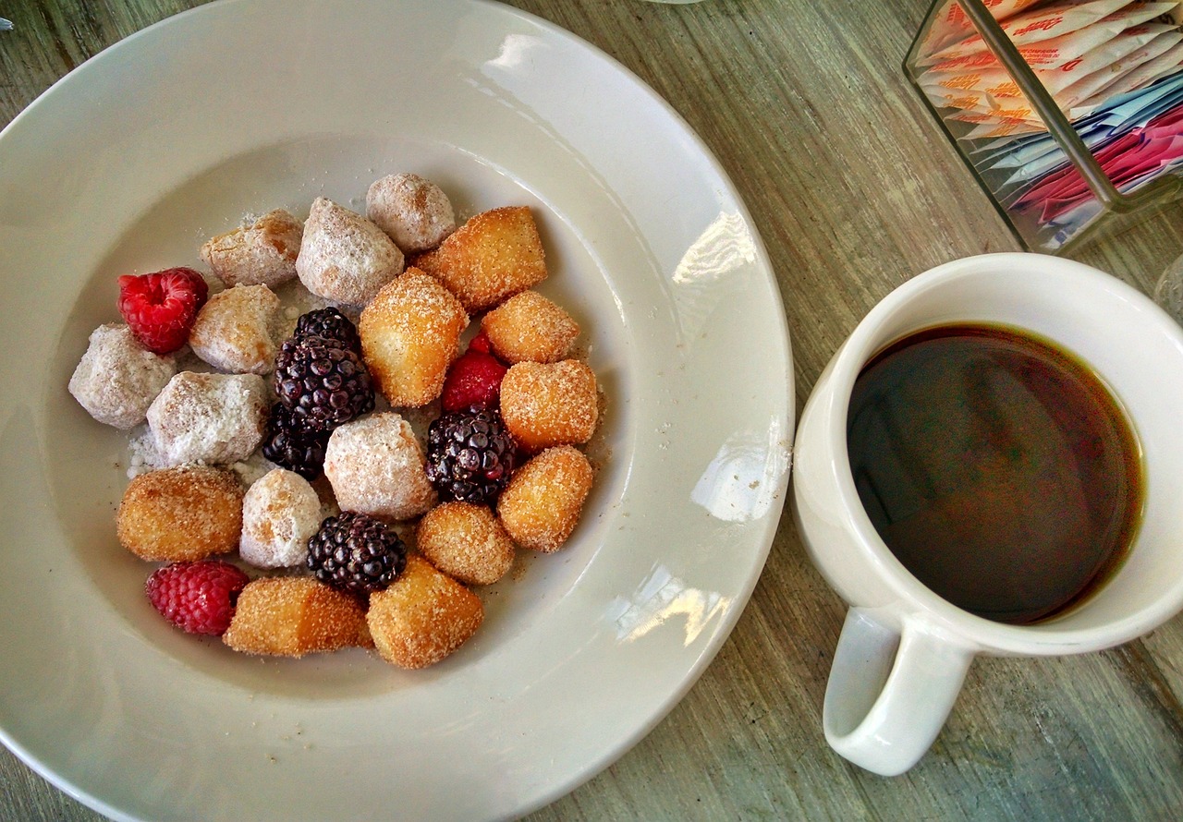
Tell me how far into the scene the spot at pixel <377, 262> sits, measured from the camera. Use meters. -> 0.306 m.
Estimate how far from the lens the black coffee at <993, 468> is. Use meters. -> 0.270 m.
Give the depth of the golden fried dough ball at <295, 618> relative to the camera. Use meters. -> 0.283 m.
Estimate the distance from the camera to the mug handle at <891, 690>. Use meters. -> 0.237 m.
What's the depth to the spot at pixel <431, 306>? Use meters. -> 0.299 m.
0.4 m: is the red raspberry at <197, 594> farther than that from the camera? -> No.
Now find how far the black coffee at <993, 468> is from the red raspberry at <197, 594>. Use meters. -> 0.199 m.
